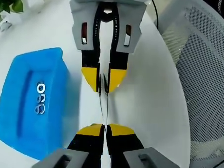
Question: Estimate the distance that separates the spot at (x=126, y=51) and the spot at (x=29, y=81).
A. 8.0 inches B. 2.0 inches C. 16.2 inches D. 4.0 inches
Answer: A

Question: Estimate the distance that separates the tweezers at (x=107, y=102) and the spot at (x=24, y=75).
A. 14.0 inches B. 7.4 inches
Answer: B

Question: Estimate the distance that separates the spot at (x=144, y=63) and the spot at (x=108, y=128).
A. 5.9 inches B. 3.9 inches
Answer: A

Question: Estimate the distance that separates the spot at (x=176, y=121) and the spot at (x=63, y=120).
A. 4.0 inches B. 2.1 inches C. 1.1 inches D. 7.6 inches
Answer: D

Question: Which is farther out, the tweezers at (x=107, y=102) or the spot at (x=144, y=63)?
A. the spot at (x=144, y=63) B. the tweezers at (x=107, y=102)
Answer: A

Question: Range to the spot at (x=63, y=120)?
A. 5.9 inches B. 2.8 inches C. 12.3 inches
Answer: A

